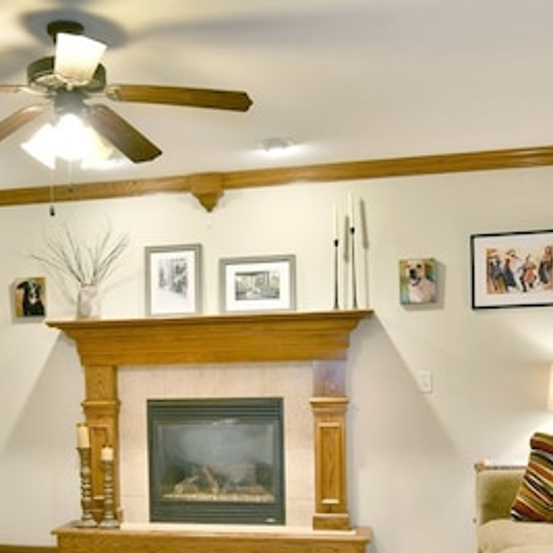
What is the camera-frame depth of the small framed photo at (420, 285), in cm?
450.4
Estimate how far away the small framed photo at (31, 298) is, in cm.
506.6
